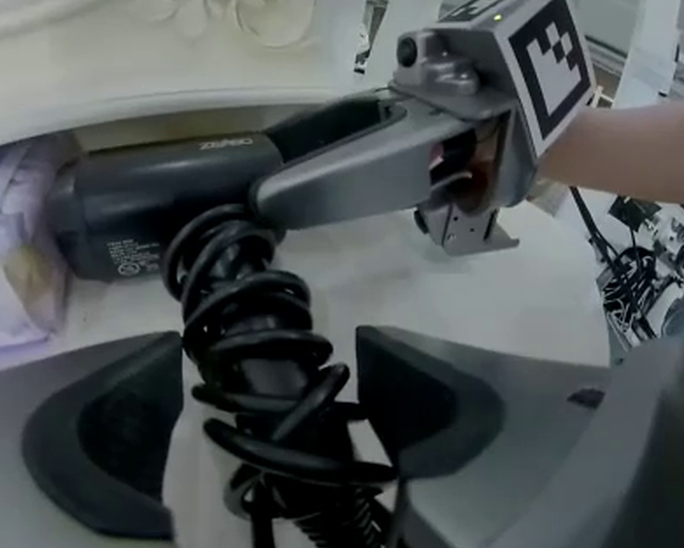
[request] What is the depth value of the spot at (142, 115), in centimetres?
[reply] 9.5 cm, roughly.
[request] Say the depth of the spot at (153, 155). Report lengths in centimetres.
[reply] The depth is 8.8 cm.
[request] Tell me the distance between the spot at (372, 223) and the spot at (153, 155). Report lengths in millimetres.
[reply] My estimate is 173 mm.
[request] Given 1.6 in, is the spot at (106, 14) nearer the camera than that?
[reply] no
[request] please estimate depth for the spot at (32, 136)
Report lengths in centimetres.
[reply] The spot at (32, 136) sits about 5.9 cm away.
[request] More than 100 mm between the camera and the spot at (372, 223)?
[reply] yes
